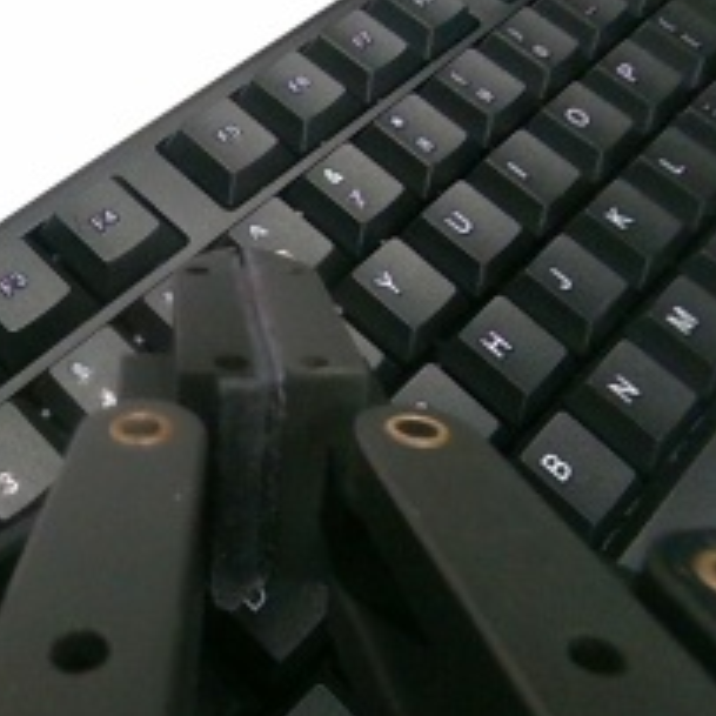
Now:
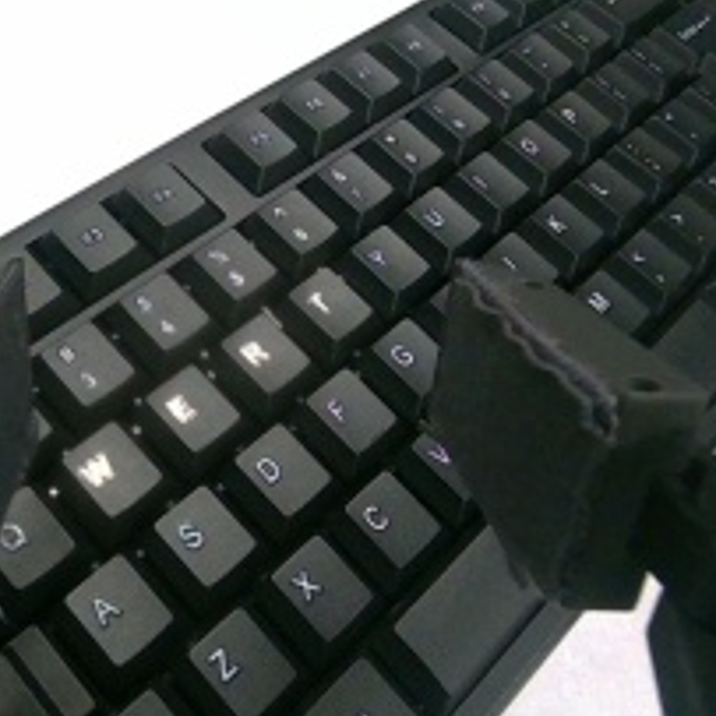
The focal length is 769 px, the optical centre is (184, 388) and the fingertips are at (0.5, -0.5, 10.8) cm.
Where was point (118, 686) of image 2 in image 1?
out of view
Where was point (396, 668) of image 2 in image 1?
out of view
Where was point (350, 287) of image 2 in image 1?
[353, 324]
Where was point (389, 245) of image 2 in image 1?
[402, 264]
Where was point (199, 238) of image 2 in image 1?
[153, 273]
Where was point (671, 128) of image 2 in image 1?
out of view
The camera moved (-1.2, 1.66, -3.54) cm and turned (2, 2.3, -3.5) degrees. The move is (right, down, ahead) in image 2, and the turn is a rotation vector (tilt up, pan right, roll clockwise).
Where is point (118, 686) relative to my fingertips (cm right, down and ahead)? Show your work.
In image 1: out of view, so can't triangulate
Depth: about 11.9 cm
Right of the camera = (x - centre x) * depth / focal length = (118 - 184) * 11.9 / 769 = -1.0 cm
Down from the camera = (y - centre y) * depth / focal length = (686 - 388) * 11.9 / 769 = 4.6 cm
Offset = (right, down, depth) - fingertips = (-1.0, 4.6, 11.9) - (0.5, -0.5, 10.8) = (-1.5, 5.1, 1.1) cm
Is that point where the fingertips would close? no
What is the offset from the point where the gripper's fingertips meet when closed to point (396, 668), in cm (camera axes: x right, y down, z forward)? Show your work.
In image 1: out of view, so can't triangulate
Depth: about 12.8 cm
Right of the camera = (x - centre x) * depth / focal length = (396 - 184) * 12.8 / 769 = 3.5 cm
Down from the camera = (y - centre y) * depth / focal length = (668 - 388) * 12.8 / 769 = 4.7 cm
Offset = (right, down, depth) - fingertips = (3.5, 4.7, 12.8) - (0.5, -0.5, 10.8) = (3.0, 5.2, 2.0) cm
Is that point where the fingertips would close? no
